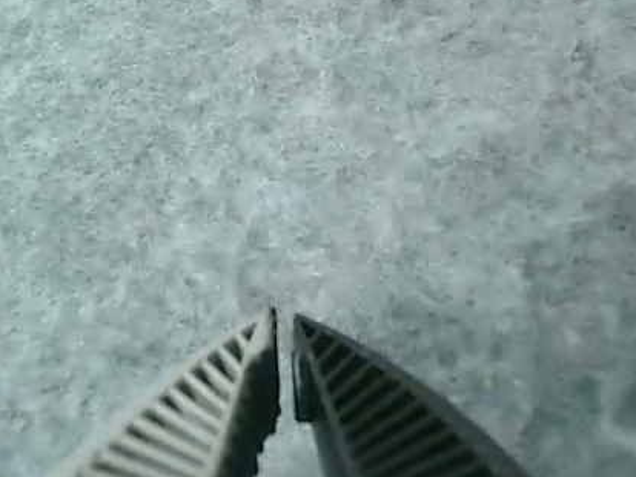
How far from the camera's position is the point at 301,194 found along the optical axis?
183 millimetres

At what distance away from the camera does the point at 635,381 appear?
0.516 feet

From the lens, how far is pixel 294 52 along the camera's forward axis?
19.8 cm

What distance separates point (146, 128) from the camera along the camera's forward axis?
0.20m

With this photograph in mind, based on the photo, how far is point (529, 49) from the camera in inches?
7.41

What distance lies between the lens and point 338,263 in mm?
177

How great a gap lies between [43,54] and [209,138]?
0.06 metres

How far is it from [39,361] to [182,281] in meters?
0.04

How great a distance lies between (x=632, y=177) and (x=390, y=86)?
2.67 inches

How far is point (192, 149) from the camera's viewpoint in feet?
0.63

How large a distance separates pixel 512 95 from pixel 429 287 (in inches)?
2.30

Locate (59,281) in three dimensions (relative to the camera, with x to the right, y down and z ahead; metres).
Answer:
(-0.068, 0.011, 0.188)

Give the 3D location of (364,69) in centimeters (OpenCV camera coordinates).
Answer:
(1.3, -4.8, 19.4)

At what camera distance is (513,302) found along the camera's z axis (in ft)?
0.55

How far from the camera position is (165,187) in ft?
0.62

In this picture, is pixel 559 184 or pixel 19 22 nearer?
pixel 559 184

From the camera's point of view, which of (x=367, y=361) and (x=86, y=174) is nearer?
(x=367, y=361)

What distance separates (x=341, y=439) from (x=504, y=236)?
0.09 metres

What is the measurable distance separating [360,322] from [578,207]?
0.204 feet

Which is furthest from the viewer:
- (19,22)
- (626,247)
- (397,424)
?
(19,22)

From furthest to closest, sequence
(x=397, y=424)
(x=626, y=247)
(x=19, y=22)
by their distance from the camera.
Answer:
(x=19, y=22), (x=626, y=247), (x=397, y=424)

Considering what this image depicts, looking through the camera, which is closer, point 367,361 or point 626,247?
point 367,361

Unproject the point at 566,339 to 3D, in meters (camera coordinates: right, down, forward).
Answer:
(0.059, 0.024, 0.163)
